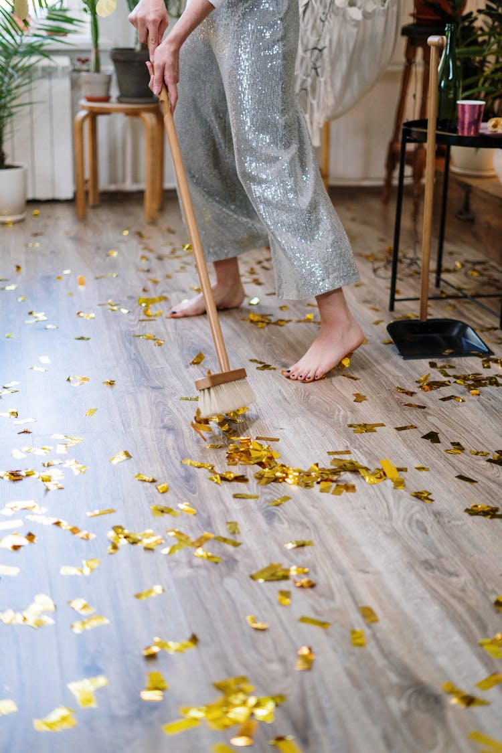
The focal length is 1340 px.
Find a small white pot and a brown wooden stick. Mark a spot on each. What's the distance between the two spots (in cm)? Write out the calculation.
Small white pot: pixel (472, 161), depth ≈ 489.1 cm
Brown wooden stick: pixel (193, 230), depth ≈ 332.9 cm
Difference in the image plane ≈ 104.0 cm
Depth difference = 489.1 − 332.9 = 156.2 cm
Straight-line distance = √(difference in the image plane² + depth difference²) = √(104.0² + 156.2²) = 187.7 cm
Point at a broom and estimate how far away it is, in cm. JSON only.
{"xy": [229, 379], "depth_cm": 324.1}
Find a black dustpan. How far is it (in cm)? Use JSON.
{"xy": [425, 327], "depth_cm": 397.1}
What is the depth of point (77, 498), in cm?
300.2
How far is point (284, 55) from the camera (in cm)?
348.1
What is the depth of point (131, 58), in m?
5.246
